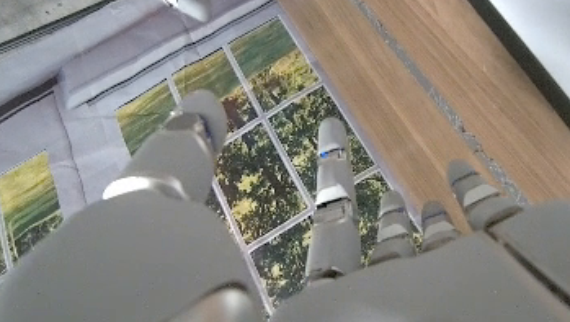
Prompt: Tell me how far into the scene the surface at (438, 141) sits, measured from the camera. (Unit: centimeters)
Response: Maybe 37.0 cm.

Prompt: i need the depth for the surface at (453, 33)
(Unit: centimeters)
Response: 26.6 cm.

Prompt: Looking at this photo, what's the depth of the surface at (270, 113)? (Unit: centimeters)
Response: Close to 69.1 cm.

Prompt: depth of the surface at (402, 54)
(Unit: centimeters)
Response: It's about 36.1 cm away.

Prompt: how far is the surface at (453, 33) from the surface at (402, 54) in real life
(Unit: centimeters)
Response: Around 9.5 cm, point to point.

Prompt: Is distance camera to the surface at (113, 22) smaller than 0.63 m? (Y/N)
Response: N

